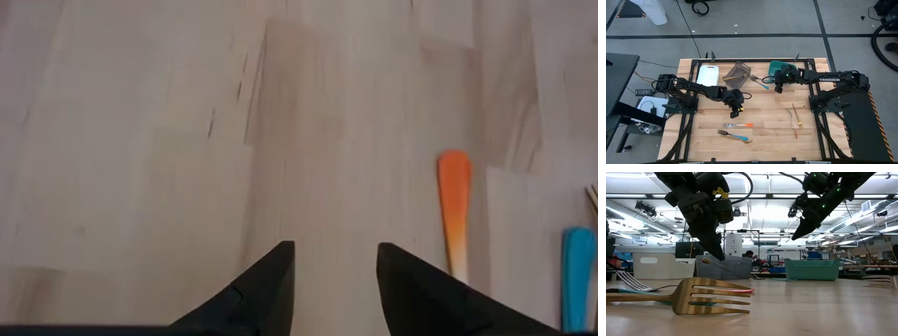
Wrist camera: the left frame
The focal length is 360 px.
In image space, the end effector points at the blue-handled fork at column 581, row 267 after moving down.
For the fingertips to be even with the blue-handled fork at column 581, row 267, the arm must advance 9.5 cm.
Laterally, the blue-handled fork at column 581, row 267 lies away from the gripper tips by 15.9 cm right.
